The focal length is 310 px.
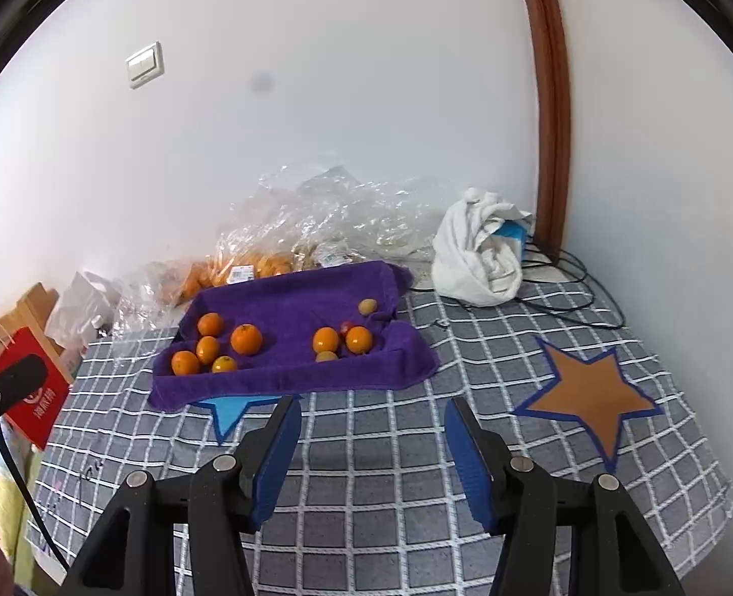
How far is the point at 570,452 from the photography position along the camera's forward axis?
21.9 cm

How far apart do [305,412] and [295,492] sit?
9.6cm

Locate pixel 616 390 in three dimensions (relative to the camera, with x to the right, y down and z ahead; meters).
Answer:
(0.289, 0.099, 0.262)

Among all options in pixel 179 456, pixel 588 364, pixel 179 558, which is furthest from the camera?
pixel 588 364

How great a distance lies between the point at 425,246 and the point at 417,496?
0.431 m

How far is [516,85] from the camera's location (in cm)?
47.2

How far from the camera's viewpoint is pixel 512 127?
0.525 meters

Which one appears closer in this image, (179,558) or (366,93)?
(179,558)

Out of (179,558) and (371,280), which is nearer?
(179,558)

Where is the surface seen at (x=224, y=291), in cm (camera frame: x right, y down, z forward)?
(-24.3, -1.5, 49.5)

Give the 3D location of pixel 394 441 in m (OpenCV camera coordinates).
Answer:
(0.026, 0.135, 0.272)

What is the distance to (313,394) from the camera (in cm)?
33.9

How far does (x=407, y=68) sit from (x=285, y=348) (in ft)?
1.750

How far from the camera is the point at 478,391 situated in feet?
0.989

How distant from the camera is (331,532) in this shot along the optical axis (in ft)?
0.663

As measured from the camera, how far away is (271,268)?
556 mm

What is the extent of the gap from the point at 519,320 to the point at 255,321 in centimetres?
38.4

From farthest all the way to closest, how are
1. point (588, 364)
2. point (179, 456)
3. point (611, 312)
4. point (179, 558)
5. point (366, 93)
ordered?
point (366, 93) → point (611, 312) → point (588, 364) → point (179, 456) → point (179, 558)

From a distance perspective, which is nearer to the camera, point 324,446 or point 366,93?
point 324,446

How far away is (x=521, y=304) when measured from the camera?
42.5 cm

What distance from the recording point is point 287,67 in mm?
450

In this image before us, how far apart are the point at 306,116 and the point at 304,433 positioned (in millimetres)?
529

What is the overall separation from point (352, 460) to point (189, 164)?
61.7 centimetres
